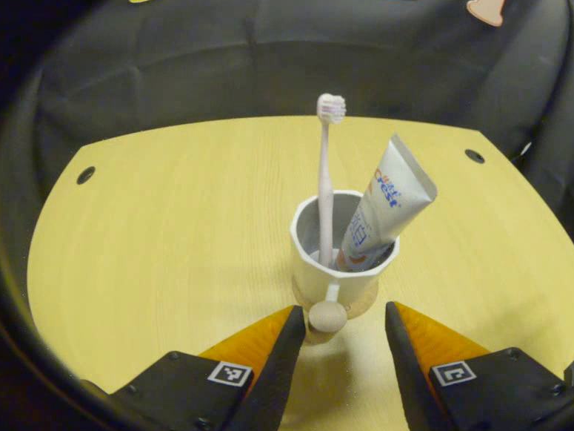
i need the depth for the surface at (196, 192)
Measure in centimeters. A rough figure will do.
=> 35 cm
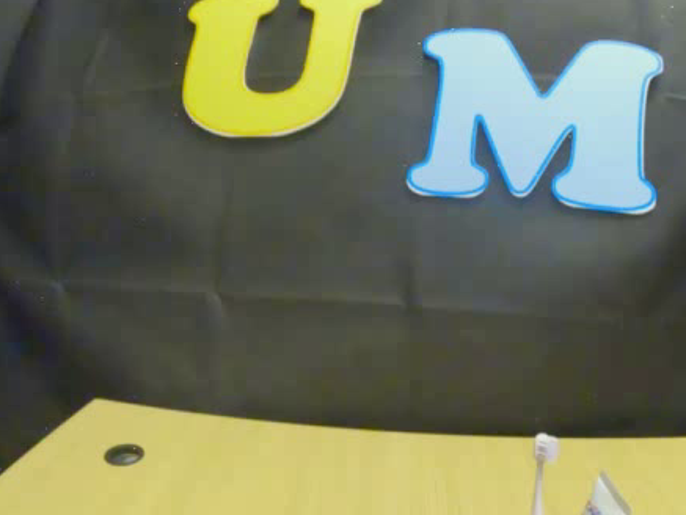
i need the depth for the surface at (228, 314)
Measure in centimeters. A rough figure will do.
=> 76 cm
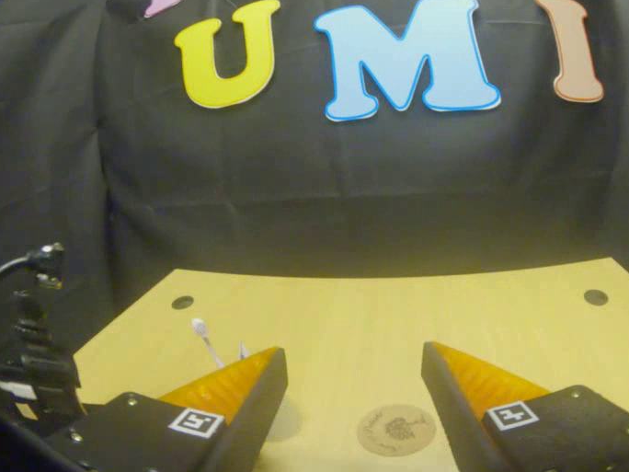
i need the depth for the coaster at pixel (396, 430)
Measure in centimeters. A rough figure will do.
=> 26 cm
